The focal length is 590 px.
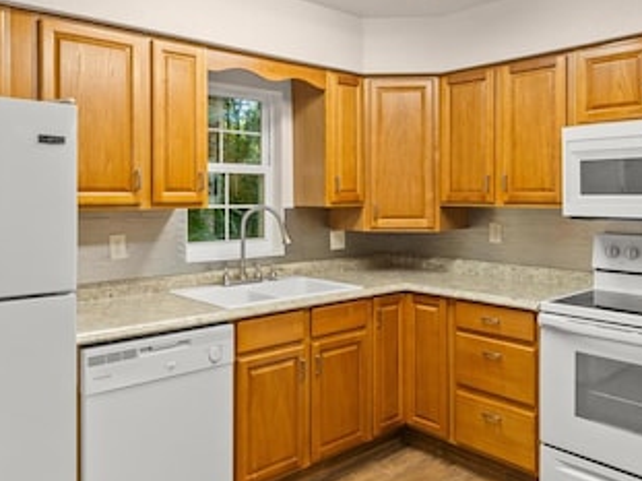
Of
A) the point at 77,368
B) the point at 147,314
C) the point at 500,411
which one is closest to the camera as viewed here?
the point at 77,368

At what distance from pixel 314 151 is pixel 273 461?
62.1 inches

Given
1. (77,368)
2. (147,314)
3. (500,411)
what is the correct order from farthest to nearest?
(500,411) > (147,314) > (77,368)

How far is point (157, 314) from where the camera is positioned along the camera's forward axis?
2.36m

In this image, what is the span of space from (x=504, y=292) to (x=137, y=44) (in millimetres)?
2072

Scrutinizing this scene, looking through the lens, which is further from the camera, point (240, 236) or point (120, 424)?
point (240, 236)

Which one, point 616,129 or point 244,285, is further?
point 244,285

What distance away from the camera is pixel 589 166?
2.70 m

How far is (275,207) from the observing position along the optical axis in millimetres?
3444

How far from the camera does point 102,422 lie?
208cm

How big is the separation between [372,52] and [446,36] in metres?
0.42

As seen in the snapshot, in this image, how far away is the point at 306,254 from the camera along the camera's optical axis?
353cm

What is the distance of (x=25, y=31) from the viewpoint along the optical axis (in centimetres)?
212

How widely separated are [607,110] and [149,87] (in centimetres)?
206

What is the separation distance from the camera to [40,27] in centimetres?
215

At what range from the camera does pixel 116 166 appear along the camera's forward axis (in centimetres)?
239

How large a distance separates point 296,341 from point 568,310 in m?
1.17

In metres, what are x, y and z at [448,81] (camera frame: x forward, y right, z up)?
(3.31, 0.72, 0.91)

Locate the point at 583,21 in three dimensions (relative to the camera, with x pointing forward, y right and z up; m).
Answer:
(2.72, 1.23, 1.03)

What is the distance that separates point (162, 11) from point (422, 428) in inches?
94.7

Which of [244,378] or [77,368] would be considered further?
[244,378]

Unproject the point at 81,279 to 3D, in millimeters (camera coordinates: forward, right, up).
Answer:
(2609, -1056, -165)

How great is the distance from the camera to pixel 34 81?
2.15 metres
